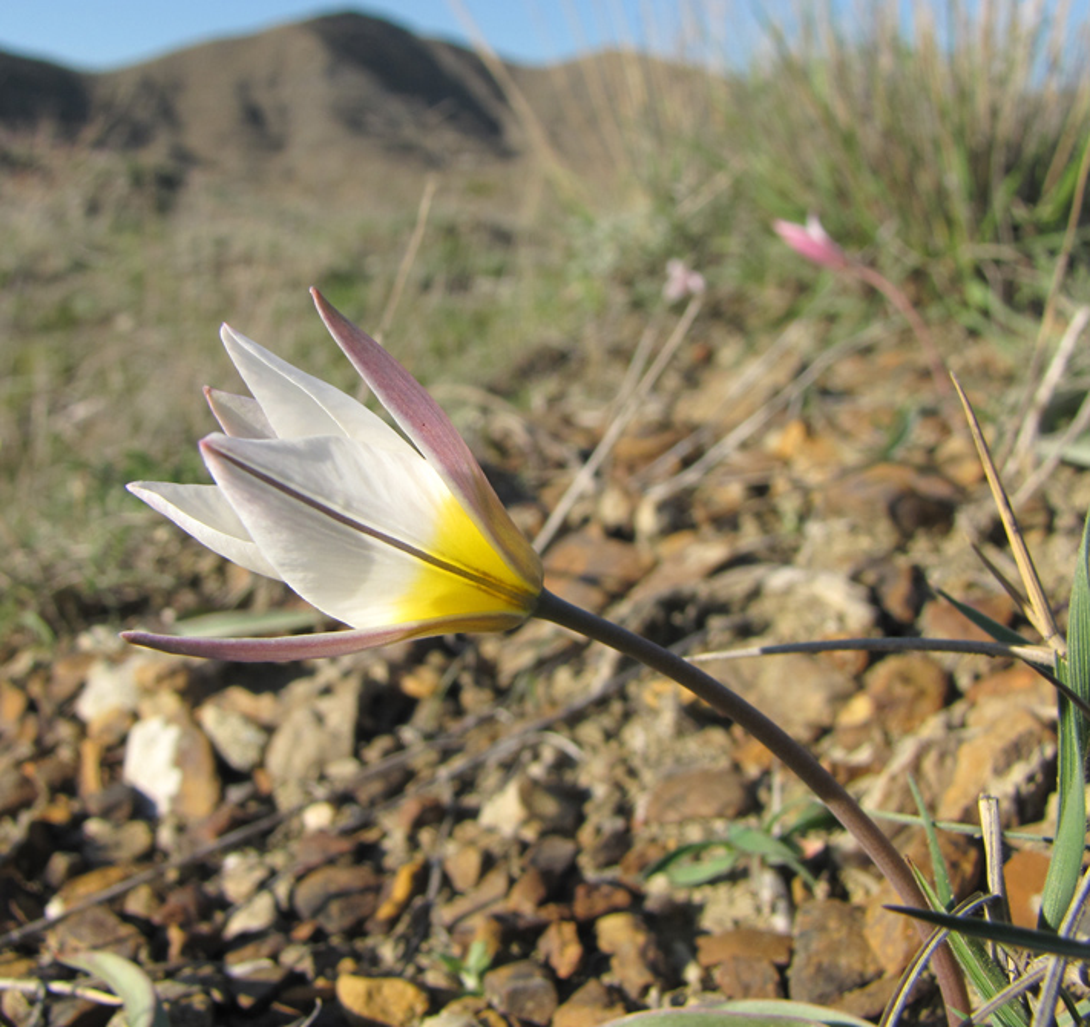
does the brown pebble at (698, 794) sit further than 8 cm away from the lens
Yes.
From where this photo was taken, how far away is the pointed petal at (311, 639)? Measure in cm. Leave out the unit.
11.6
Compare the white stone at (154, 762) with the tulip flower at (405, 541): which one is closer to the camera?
tulip flower
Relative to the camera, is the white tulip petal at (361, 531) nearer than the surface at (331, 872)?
Yes.
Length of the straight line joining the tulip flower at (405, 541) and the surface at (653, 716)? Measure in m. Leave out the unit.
0.096
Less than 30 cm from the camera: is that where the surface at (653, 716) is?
Yes.
